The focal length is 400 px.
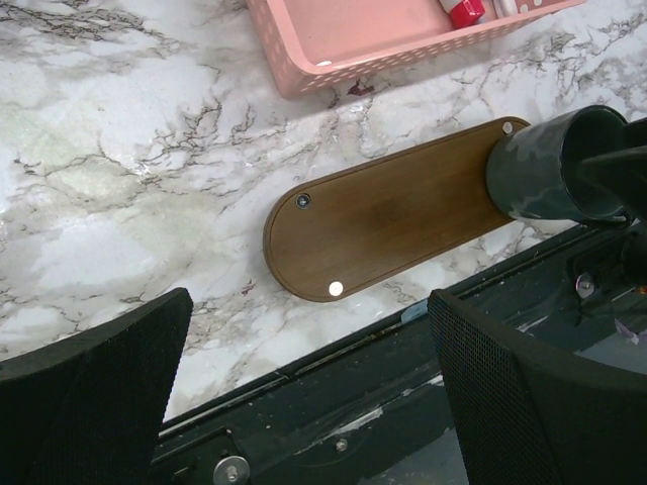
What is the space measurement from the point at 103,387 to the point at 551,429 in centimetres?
9.6

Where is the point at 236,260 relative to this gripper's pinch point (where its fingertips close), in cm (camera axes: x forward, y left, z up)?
(17.9, 6.8, 0.8)

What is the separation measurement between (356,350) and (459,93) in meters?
0.27

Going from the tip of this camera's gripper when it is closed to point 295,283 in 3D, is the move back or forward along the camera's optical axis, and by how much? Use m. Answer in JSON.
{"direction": "forward", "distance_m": 0.169}

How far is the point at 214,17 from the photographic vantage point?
12.32 inches

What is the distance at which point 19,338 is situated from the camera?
277 mm

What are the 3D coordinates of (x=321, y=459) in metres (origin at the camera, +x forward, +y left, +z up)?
(0.358, 0.004, -0.193)

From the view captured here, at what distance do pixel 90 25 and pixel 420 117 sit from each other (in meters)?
0.28

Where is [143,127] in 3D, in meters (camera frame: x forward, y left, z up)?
(0.299, 0.140, 0.091)

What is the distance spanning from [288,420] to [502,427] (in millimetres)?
293

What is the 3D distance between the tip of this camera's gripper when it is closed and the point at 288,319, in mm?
203

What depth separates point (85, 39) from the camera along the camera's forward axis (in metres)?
0.28

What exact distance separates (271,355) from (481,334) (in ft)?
0.87

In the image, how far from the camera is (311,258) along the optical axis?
0.32 metres

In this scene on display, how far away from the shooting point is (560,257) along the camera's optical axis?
45.8 cm

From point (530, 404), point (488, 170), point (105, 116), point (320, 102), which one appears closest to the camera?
point (530, 404)

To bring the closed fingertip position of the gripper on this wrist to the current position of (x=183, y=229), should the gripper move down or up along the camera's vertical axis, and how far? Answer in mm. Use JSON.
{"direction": "up", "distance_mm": 33}

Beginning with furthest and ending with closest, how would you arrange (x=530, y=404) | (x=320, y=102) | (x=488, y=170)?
(x=488, y=170)
(x=320, y=102)
(x=530, y=404)

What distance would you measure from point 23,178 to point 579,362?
335 millimetres

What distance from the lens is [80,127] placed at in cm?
28.4

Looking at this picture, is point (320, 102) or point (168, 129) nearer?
point (168, 129)

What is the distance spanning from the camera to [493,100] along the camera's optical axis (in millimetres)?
413

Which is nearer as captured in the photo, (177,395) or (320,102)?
(177,395)

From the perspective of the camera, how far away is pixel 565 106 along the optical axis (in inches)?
17.72

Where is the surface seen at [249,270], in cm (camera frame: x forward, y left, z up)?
(33.2, 6.5, -1.9)

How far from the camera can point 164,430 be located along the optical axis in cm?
31.4
